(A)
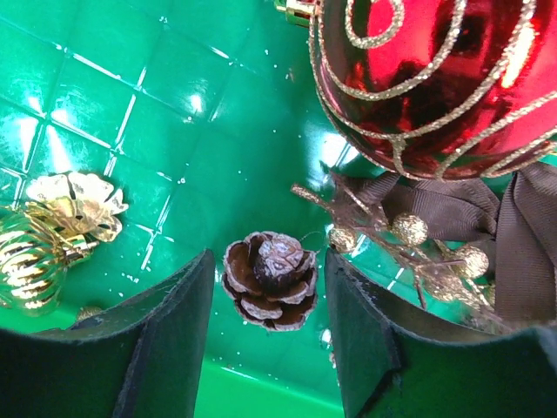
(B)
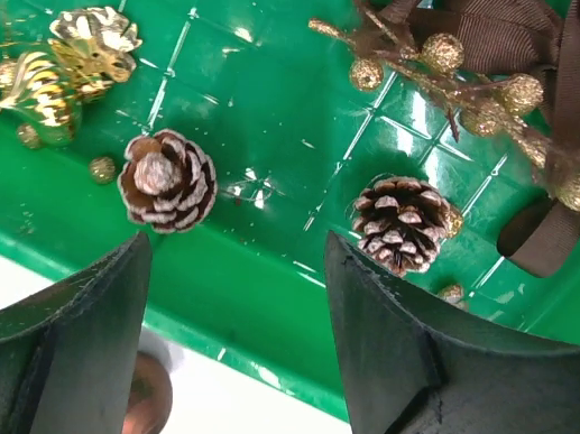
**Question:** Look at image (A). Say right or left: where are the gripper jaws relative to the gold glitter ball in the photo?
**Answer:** Left.

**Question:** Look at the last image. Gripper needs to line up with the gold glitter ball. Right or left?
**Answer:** Right.

